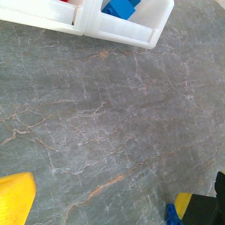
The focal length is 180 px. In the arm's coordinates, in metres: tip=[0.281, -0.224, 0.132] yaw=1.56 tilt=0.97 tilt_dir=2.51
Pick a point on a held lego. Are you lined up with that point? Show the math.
Held lego: pixel (172, 216)
Going straight down, the gripper lands at: (47, 174)
Gap right in the picture ≈ 0.179 m
Gap up in the picture ≈ -0.063 m
Picture right, in the arm's axes = (cos(yaw), sin(yaw)) = (cos(1.56), sin(1.56)) = (0.011, 1.000)
Picture up, in the arm's axes = (-sin(yaw), cos(yaw)) = (-1.000, 0.011)
Move = gap right * picture right + gap up * picture up = 0.179 * (0.011, 1.000) + (-0.063) * (-1.000, 0.011) = (0.065, 0.178) m
Target = tip + move = (0.281, -0.224) + (0.065, 0.178) = (0.346, -0.046) m
Distance to move = sqrt(0.065^2 + 0.178^2) = 0.189 m
Lined up (within 0.02 m)? 0.189 >= 0.02, so no
